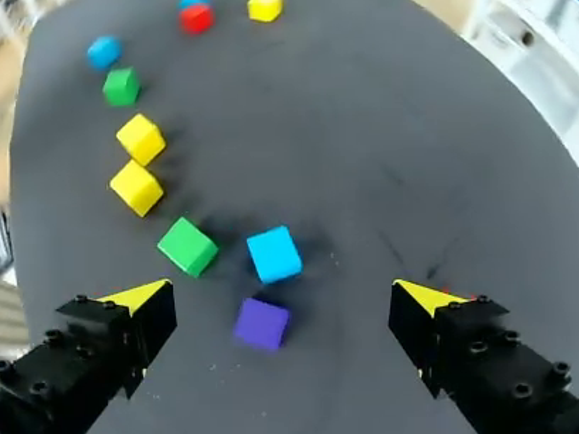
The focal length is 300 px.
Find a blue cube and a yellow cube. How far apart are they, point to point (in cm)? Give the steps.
Blue cube: at (273, 250), depth ≈ 20.2 cm
Yellow cube: at (134, 183), depth ≈ 21.9 cm
Offset across the image ≈ 12.3 cm
Depth offset = 21.9 − 20.2 = 1.7 cm
Total distance = √(offset across the image² + depth offset²) = √(12.3² + 1.7²) = 12.4 cm
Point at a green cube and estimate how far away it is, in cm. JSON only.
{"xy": [185, 246], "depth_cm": 20.0}
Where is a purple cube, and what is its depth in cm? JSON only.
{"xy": [260, 328], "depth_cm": 17.6}
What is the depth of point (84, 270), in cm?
21.1
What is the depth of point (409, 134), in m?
0.293
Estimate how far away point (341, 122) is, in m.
0.294
